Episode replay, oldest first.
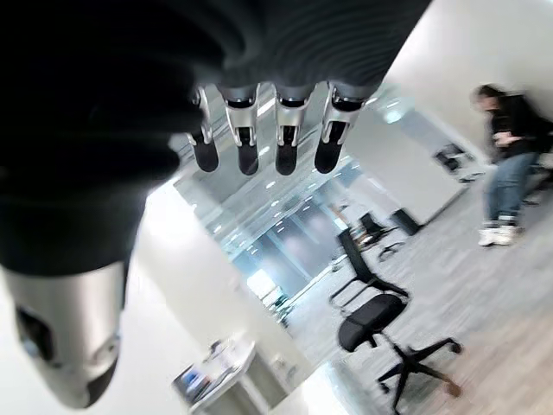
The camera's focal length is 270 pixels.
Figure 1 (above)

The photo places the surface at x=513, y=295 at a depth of 154 cm.
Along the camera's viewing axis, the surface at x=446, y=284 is 213 cm out.
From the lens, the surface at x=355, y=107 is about 12 cm away.
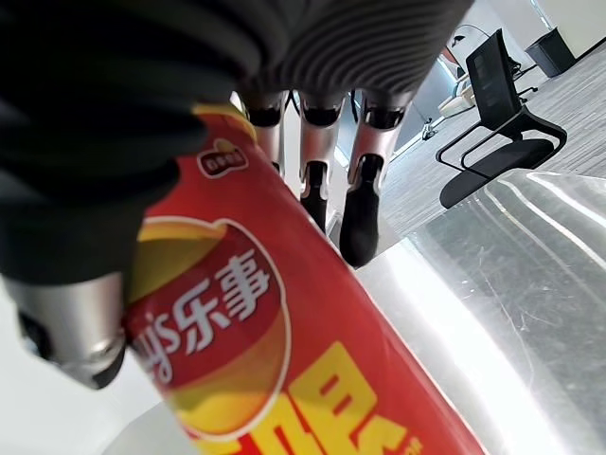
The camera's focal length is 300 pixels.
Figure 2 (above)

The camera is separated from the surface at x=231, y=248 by 7 cm.
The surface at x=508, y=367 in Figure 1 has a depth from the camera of 119 cm.
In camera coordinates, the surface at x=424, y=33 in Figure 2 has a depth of 6 cm.
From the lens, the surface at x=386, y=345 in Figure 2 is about 7 cm away.
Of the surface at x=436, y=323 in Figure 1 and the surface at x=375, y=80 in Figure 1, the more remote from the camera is the surface at x=436, y=323 in Figure 1.
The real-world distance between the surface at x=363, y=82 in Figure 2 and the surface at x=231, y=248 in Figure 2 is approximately 6 cm.
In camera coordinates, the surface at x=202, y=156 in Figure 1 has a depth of 18 cm.
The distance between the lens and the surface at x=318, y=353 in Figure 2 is 7 cm.
